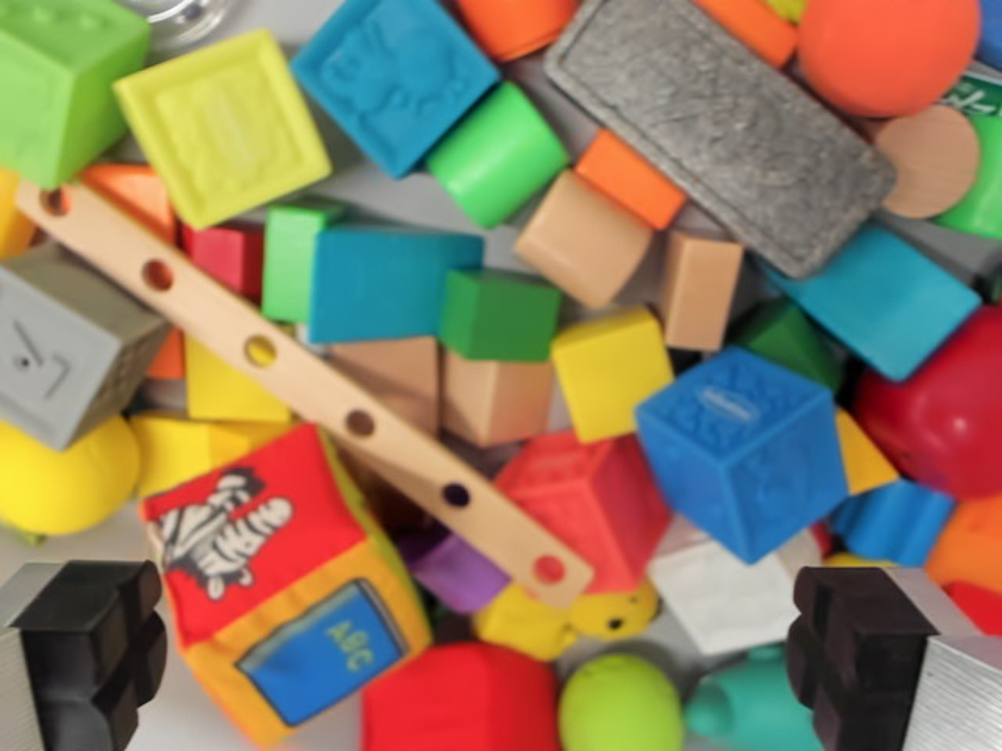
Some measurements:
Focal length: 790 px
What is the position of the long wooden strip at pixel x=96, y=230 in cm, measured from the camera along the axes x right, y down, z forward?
-16.9, -6.0, 32.5
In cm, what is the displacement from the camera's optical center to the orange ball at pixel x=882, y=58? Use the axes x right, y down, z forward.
12.6, -10.9, 27.2
